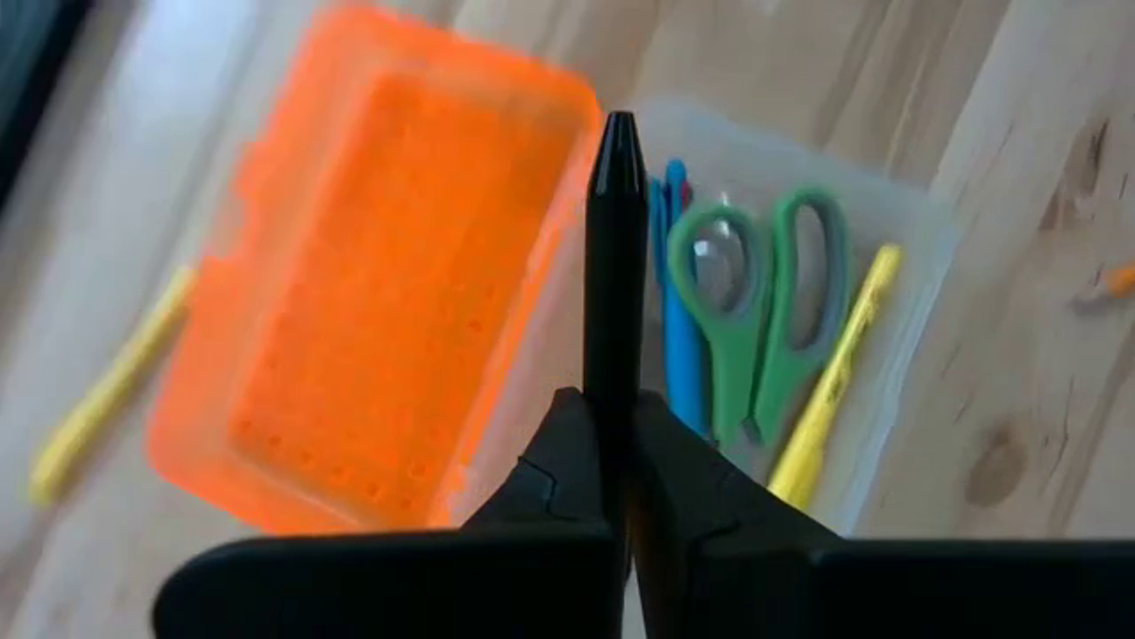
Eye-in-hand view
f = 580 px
Determine whether the scissors @ column 767, row 370 is wider than 1 in. Answer: Yes.
Between the blue pen @ column 680, row 329 and the scissors @ column 767, row 370, how far is it? Report lengths in inches. Answer: 1.5
please estimate depth for the blue pen @ column 680, row 329
Report lengths in inches. Answer: 9.2
